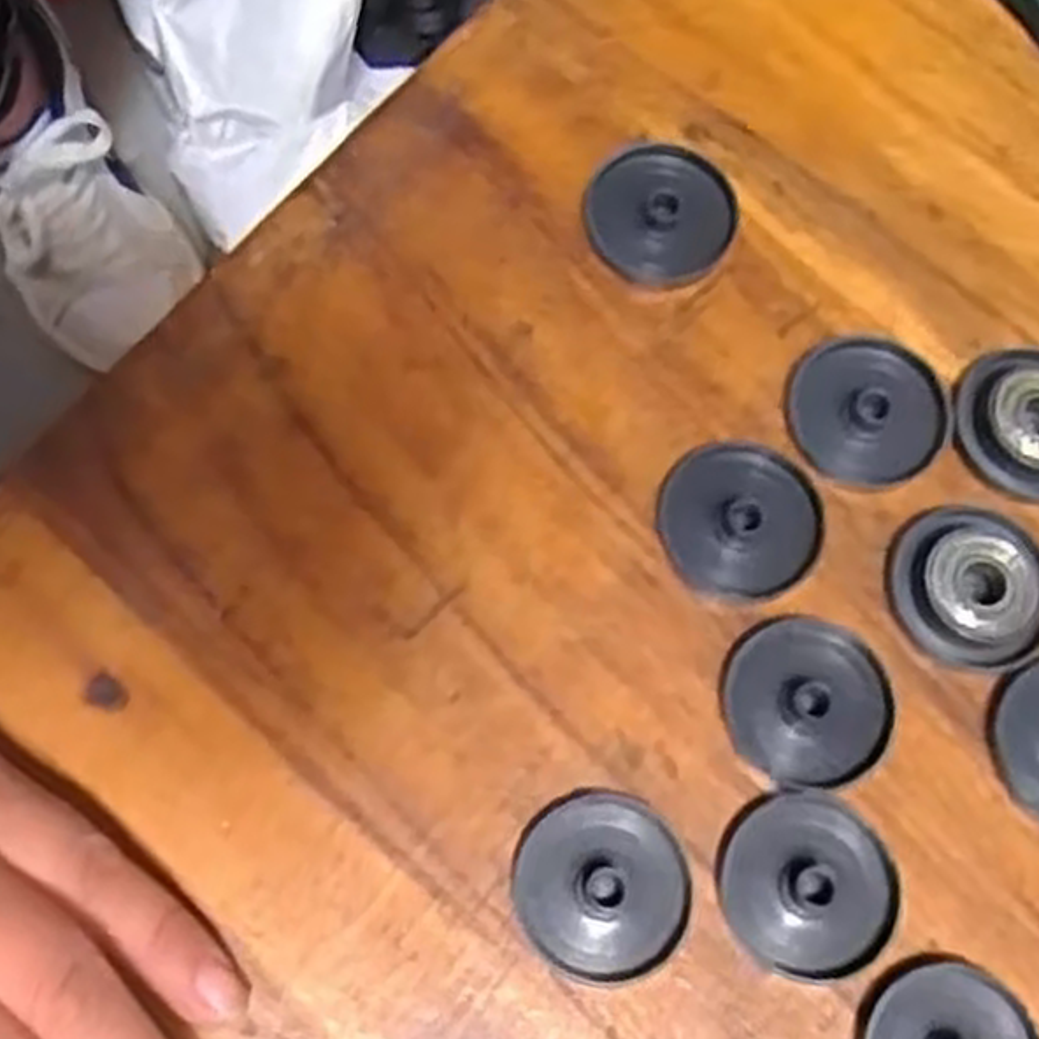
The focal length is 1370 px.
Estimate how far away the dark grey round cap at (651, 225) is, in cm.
30.1
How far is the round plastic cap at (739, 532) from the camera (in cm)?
27.8
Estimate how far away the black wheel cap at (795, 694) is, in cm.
26.8
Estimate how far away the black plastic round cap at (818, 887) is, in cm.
25.7
